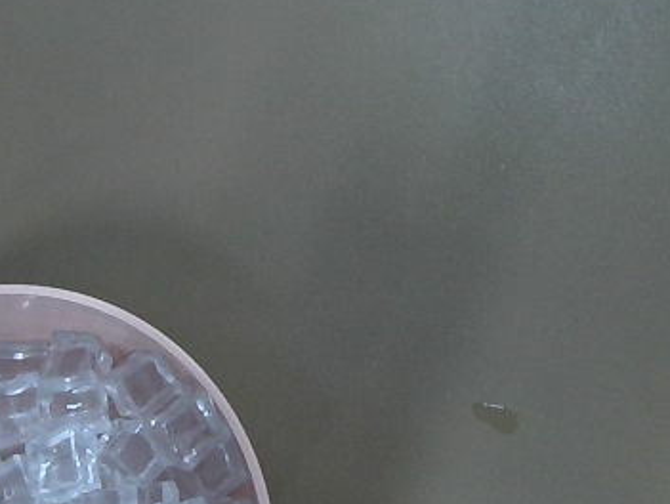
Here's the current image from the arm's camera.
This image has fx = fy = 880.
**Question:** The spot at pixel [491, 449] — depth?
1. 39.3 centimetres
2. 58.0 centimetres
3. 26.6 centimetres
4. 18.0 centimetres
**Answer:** 1. 39.3 centimetres

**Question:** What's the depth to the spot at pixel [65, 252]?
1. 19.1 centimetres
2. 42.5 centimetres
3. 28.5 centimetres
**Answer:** 2. 42.5 centimetres

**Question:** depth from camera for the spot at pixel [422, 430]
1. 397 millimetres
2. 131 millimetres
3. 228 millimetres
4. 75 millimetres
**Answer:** 1. 397 millimetres

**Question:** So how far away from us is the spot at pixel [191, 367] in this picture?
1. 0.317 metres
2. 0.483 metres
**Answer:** 1. 0.317 metres

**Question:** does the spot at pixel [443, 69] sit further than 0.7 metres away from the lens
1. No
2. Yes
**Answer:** 1. No

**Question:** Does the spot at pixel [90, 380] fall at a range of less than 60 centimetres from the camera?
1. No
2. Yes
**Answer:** 2. Yes

